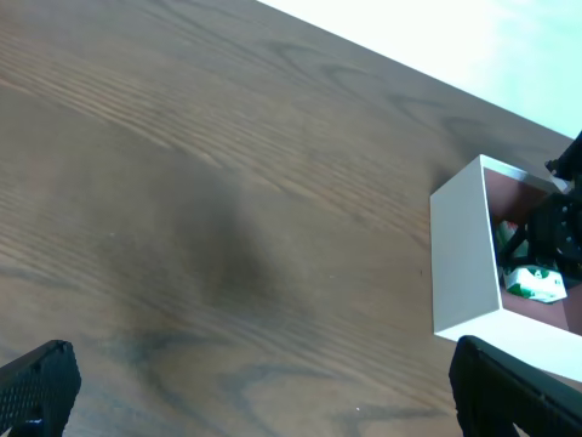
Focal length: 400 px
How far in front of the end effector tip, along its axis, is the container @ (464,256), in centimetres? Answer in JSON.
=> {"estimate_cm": 28.1}
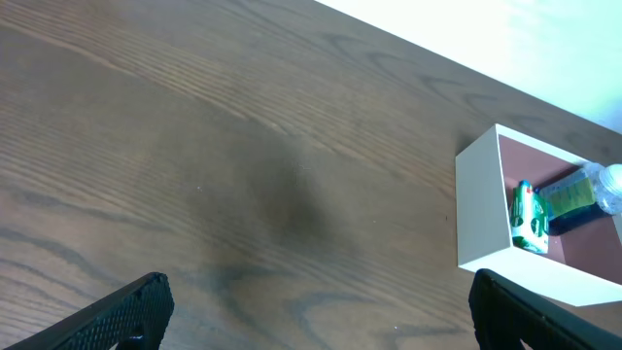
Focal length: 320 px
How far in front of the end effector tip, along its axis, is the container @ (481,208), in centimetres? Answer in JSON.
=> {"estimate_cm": 27.9}
